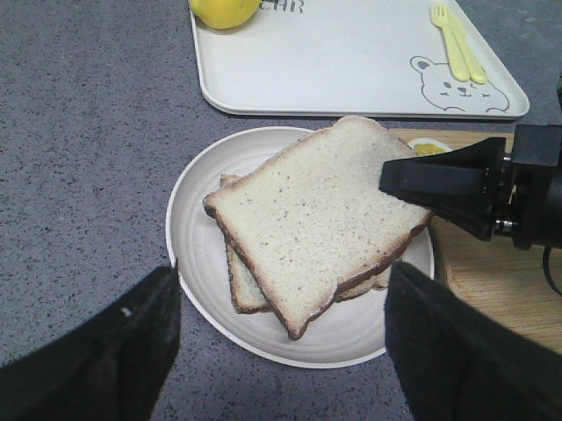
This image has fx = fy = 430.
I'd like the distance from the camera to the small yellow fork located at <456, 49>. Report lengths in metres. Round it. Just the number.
0.55
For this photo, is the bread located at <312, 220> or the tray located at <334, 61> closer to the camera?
bread
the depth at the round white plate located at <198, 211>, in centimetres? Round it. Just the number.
33
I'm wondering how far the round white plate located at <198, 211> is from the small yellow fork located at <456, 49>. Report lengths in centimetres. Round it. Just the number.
41
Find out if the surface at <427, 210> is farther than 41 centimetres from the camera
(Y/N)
N
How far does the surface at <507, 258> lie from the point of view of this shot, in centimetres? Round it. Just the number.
35
